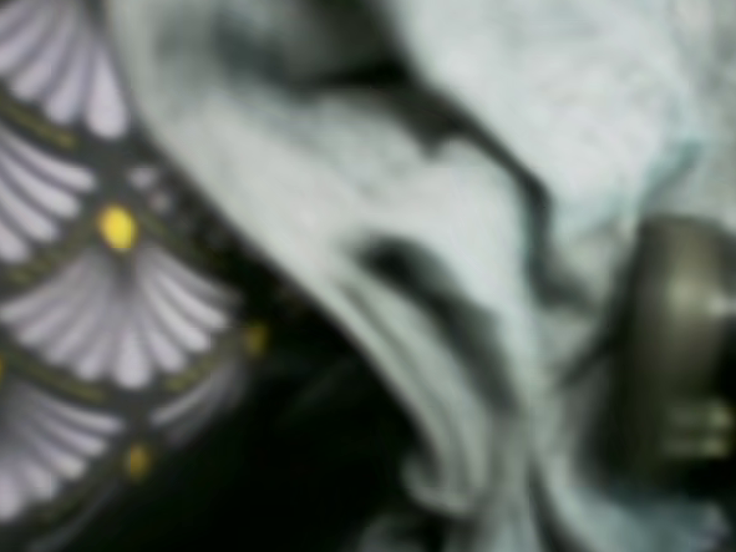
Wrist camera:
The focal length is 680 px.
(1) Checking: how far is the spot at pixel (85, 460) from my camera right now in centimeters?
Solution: 12.2 centimeters
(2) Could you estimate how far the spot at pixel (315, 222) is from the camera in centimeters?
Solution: 10.0 centimeters
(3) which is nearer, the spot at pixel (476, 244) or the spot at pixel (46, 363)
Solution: the spot at pixel (476, 244)
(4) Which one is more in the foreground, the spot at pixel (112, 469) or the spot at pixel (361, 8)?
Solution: the spot at pixel (361, 8)
